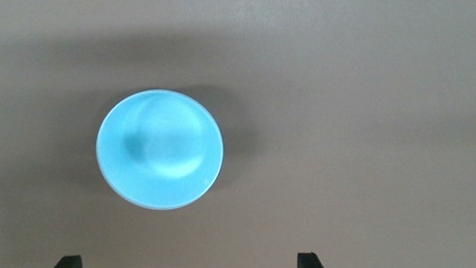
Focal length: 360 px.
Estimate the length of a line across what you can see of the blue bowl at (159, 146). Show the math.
Physical span ≈ 12.3 cm
Edge pixels: (99, 129), (219, 169)
Apparent span = √((219 − 99)² + (169 − 129)²) = 126 px
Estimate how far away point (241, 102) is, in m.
0.379
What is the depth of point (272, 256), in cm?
43.2
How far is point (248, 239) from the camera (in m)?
0.425
